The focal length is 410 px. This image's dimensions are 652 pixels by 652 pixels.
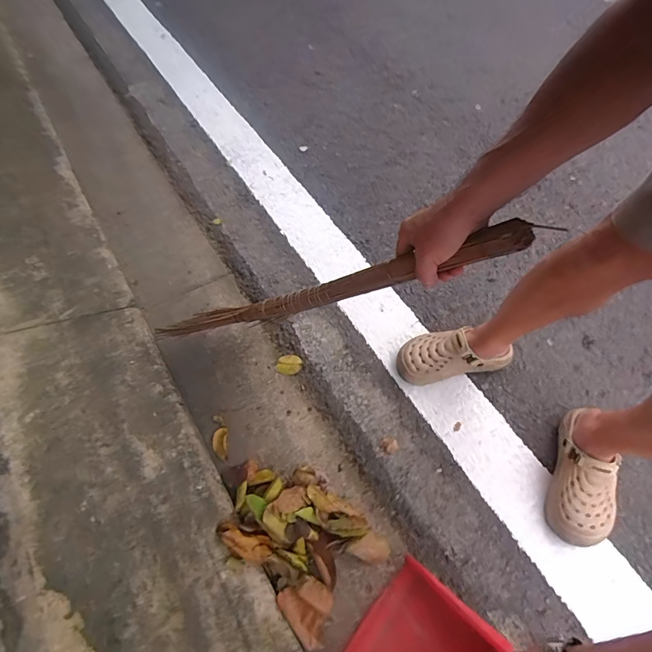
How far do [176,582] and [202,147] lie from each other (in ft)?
3.93

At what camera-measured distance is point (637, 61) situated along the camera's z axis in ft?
1.19

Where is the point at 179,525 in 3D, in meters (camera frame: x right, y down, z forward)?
(-0.264, 0.360, 0.735)

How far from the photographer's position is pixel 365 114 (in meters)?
1.44

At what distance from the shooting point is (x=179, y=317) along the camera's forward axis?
102.0 centimetres

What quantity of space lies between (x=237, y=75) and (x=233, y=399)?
51.04 inches

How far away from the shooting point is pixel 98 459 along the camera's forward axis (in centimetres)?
75.5

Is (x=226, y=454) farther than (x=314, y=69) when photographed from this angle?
No

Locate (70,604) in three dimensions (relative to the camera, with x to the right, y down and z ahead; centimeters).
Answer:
(-38.4, 41.9, 61.2)

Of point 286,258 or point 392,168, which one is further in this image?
point 392,168

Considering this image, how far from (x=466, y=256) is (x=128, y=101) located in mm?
1470

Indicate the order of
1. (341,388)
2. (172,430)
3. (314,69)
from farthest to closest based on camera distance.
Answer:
(314,69) > (341,388) > (172,430)

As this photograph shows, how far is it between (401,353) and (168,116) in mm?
1167

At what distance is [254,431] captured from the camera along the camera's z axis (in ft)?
2.92

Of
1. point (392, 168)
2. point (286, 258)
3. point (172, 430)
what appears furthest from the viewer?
point (392, 168)

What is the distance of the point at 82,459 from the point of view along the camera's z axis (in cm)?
74.5

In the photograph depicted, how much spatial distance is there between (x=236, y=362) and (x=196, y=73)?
1.21 meters

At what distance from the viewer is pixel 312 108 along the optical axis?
1.45 m

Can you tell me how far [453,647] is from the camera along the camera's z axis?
65.0 cm

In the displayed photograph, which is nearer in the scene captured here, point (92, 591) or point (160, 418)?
point (92, 591)

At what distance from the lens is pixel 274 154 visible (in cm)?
132.9

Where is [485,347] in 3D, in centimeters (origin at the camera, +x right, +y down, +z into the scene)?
(33.2, 4.5, 84.8)

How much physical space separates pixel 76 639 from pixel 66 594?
0.210 ft
